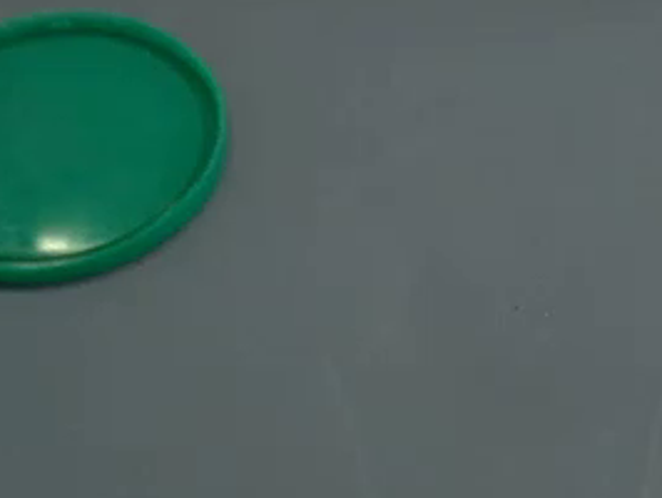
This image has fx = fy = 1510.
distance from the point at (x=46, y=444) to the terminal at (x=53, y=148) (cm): 8.6
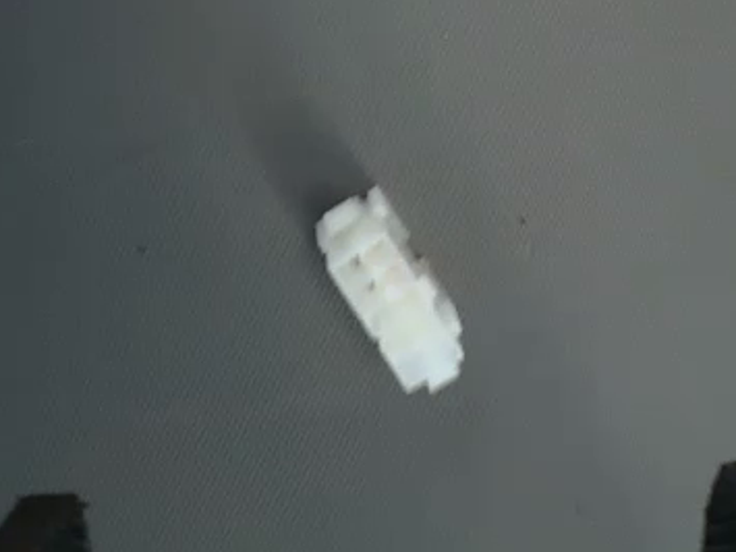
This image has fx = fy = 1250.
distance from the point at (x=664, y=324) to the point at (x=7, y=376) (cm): 10.7
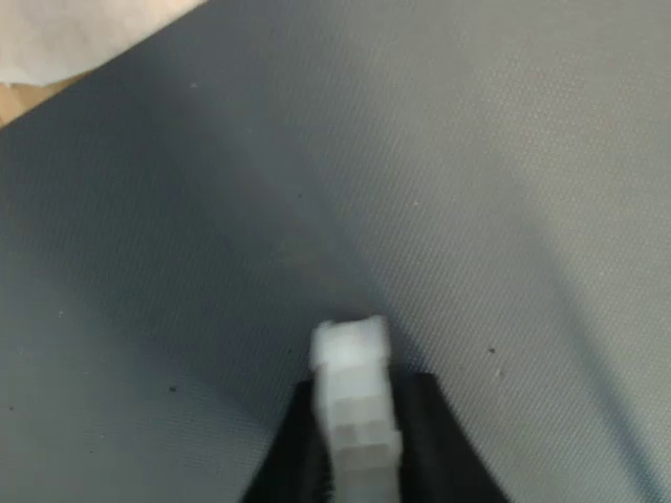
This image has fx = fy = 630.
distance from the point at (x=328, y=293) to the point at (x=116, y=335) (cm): 4.1
